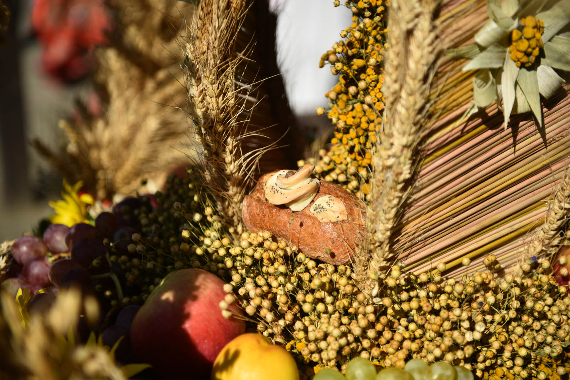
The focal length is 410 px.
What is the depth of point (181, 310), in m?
0.27
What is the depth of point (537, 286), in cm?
27.8
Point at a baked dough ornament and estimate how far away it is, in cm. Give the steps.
Pixel: (307, 214)
Endpoints: (252, 191), (361, 236)
Apparent size = √((361 - 252)² + (236 - 191)²) = 118 px
Real size ≈ 8.4 cm
Depth = focal length × real size / apparent size = 410 × 8.4 / 118 = 29.2 cm
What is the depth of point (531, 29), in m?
0.23
